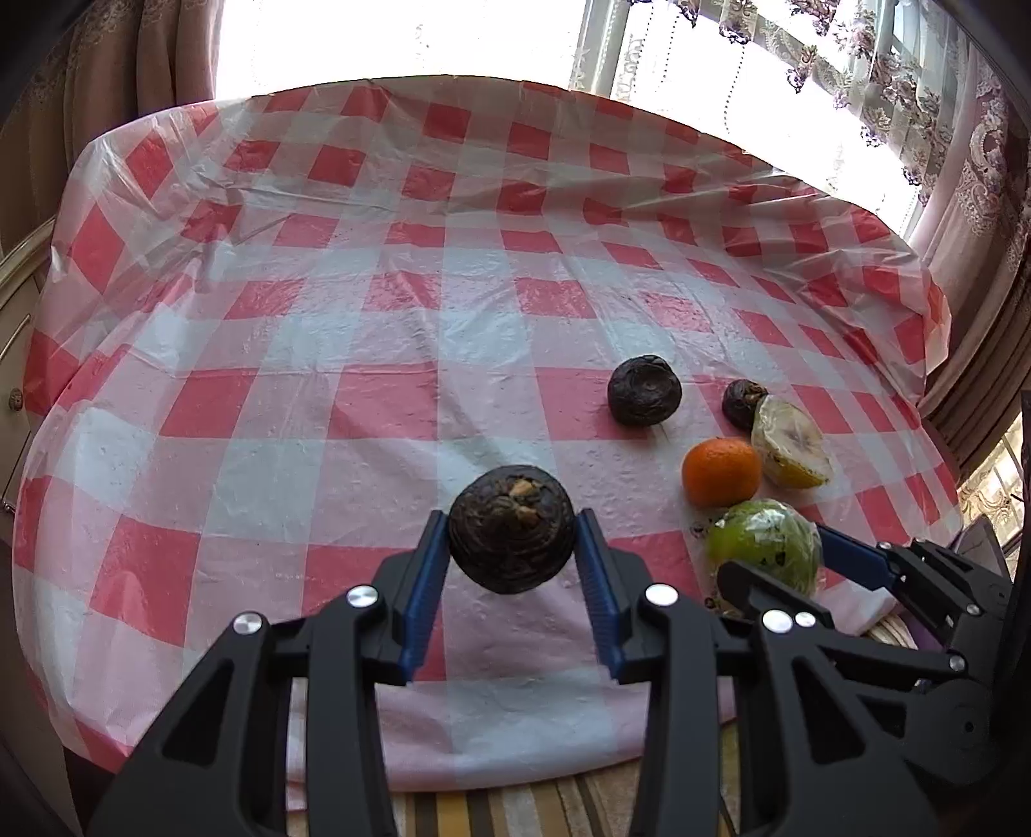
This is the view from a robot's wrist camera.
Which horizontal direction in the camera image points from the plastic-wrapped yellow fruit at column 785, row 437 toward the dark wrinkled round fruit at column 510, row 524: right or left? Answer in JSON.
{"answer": "left"}
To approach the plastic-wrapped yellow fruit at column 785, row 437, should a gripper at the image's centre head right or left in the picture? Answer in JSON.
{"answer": "right"}
